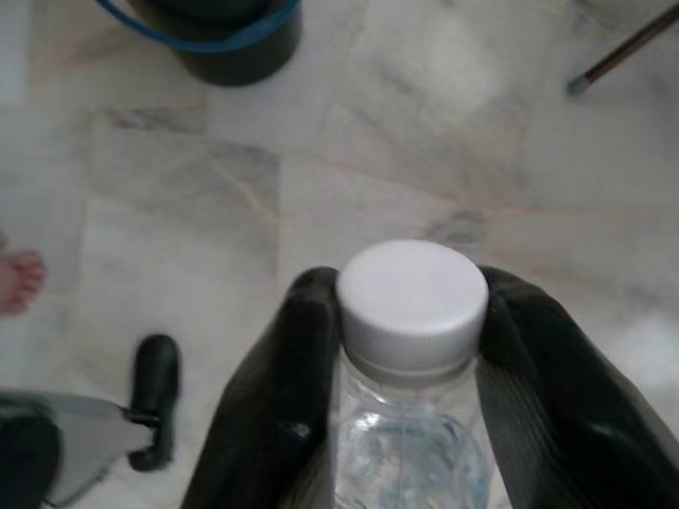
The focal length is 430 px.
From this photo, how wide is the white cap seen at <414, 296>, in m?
About 0.025 m
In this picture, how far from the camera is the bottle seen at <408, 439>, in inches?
About 4.2 in
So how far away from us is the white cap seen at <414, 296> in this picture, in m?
About 0.078 m
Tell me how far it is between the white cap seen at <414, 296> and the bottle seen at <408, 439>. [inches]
About 1.9 in
